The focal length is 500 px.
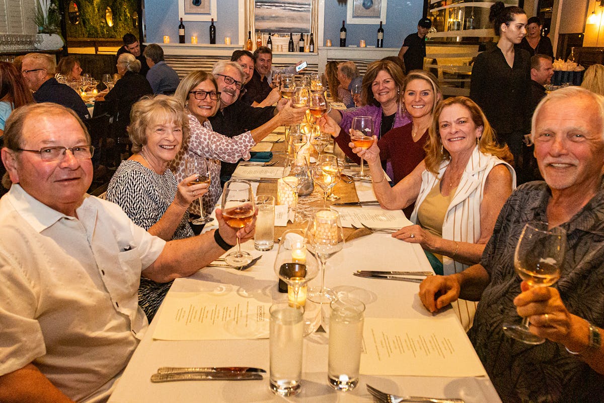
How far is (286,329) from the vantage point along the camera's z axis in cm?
92

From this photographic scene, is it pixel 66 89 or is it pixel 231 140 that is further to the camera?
pixel 66 89

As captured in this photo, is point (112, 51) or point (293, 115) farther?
point (112, 51)

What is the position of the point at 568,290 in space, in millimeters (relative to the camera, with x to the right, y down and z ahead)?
(709, 238, 1319)

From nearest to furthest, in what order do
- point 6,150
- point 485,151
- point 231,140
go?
1. point 6,150
2. point 485,151
3. point 231,140

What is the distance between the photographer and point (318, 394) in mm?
979

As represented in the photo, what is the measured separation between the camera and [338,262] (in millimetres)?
1577

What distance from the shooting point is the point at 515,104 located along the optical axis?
14.4 feet

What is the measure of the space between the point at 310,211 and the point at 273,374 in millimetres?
1185

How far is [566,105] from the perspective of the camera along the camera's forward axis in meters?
1.46

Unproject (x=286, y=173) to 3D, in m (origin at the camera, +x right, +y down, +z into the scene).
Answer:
(-0.07, -0.13, 2.30)

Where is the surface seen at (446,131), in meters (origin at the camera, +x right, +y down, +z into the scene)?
(0.65, -0.32, 2.23)

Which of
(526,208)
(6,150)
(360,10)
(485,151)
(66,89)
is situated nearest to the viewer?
(6,150)

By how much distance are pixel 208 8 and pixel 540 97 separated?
21.4 ft

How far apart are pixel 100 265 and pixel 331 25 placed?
8.82 meters

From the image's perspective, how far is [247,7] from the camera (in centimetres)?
940

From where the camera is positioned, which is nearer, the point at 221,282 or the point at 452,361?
the point at 452,361

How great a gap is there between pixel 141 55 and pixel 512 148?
6.80 meters

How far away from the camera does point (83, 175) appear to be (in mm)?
1353

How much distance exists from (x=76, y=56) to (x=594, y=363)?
9112 millimetres

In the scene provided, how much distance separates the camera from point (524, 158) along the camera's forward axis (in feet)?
14.5

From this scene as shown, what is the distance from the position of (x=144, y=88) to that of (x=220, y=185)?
2.69 metres

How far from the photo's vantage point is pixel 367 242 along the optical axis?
1810 millimetres
